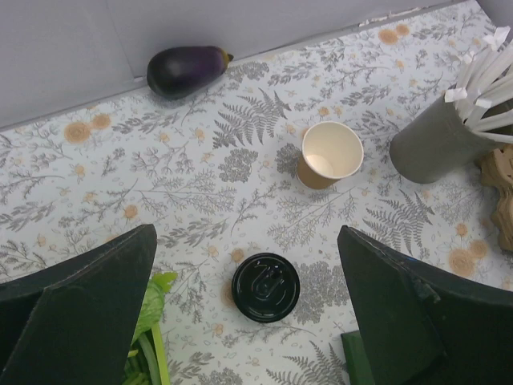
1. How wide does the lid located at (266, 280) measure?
0.089 meters.
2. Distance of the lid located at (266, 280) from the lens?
0.428 meters.
